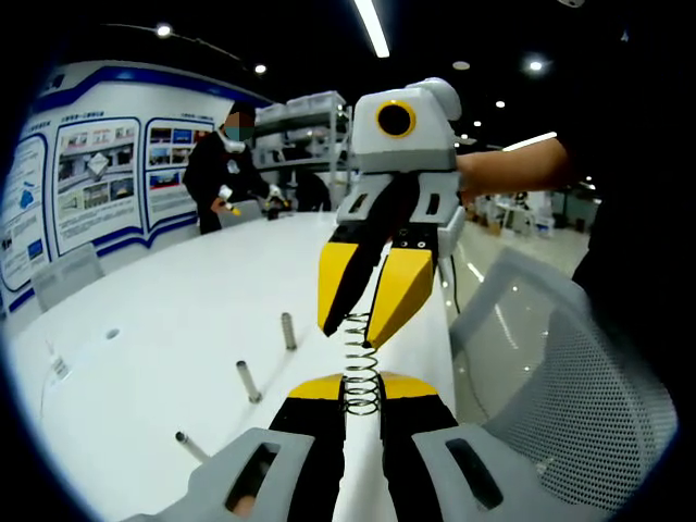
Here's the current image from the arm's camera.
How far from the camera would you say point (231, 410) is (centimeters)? 19.4
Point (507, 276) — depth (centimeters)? 27.8
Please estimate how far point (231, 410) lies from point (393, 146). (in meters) 0.300
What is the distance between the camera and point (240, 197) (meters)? 1.378
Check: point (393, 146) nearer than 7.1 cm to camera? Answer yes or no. no
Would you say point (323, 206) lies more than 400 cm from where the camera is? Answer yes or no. no
